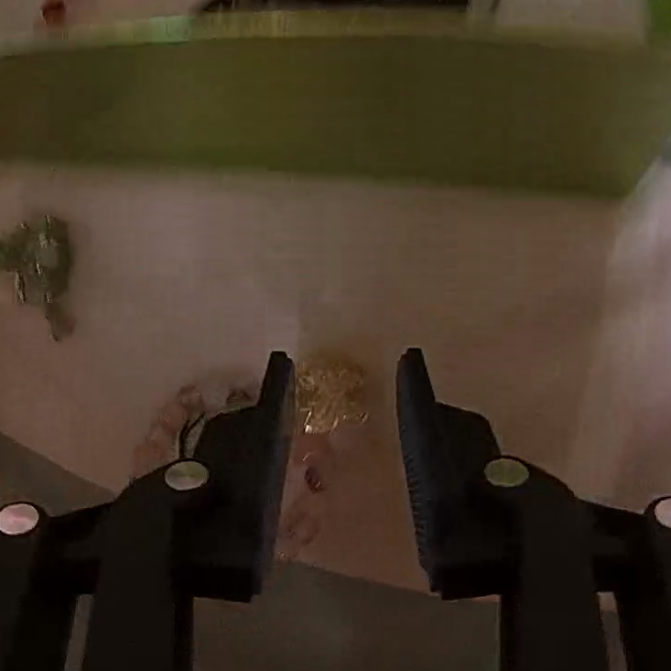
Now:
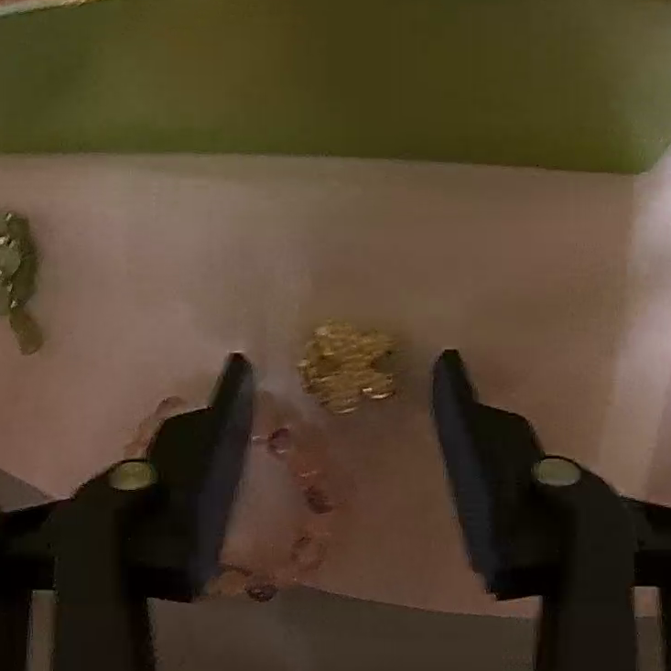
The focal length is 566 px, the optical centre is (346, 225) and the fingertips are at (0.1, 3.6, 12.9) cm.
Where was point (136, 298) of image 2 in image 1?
[163, 297]
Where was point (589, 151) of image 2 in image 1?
[571, 178]
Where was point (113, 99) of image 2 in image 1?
[148, 122]
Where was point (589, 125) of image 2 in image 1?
[570, 157]
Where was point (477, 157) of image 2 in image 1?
[473, 182]
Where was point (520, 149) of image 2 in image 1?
[511, 174]
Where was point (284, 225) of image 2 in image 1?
[298, 238]
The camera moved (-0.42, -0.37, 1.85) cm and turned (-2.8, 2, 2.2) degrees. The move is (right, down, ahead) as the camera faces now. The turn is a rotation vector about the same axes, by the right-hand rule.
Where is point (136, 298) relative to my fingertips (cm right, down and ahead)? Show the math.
Same point in image 1: (163, 297)
Lens distortion: small
With the camera's turn undone = (163, 297) rotated by (2.8, -2, -2.2) degrees = (144, 277)
Parallax in y = 277 − 298 = -21 px
Pixels from centre = 277 − 225 = 52 px
Depth = (focal length × move down − pixels from centre × move ahead) / parallax = (566 × (-0.37) − 52 × 1.85) / (-21) = (-209.42 − 96.2) / (-21) = -305.62 / (-21) = 14.6 cm
Right of the camera ≈ -5.7 cm
Down from the camera ≈ 2.0 cm
From the fingertips = (right, down, depth) − fingertips = (-5.7, 2.0, 14.6) − (0.1, 3.6, 12.9) = (-5.8, -1.6, 1.7) cm
Is that point where the fingertips would close? no
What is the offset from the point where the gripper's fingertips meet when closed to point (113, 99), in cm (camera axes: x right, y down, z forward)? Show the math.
Same point in image 1: (148, 122)
Lens distortion: too large to triangulate
Depth ≈ 12.0 cm
Right of the camera ≈ -5.3 cm
Down from the camera ≈ -2.9 cm
From the fingertips = (right, down, depth) − fingertips = (-5.3, -2.9, 12.0) − (0.1, 3.6, 12.9) = (-5.4, -6.5, -0.9) cm
Is that point where the fingertips would close? no
